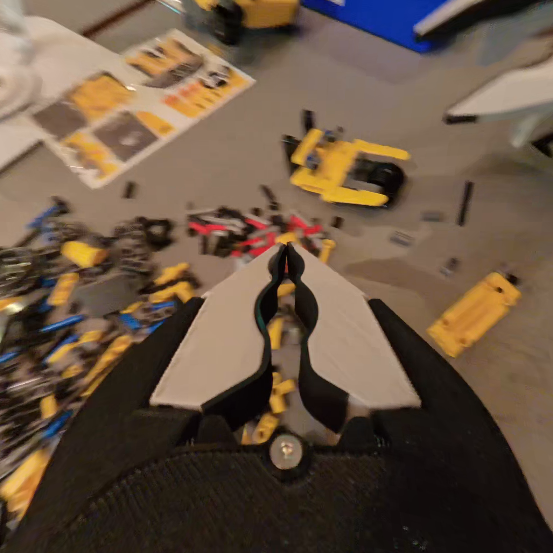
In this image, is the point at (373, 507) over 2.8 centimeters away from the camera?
yes
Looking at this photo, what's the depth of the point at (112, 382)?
about 0.071 meters
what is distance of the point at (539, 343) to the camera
about 0.190 meters
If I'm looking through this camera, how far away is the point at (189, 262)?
about 0.221 meters
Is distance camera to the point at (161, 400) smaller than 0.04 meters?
no
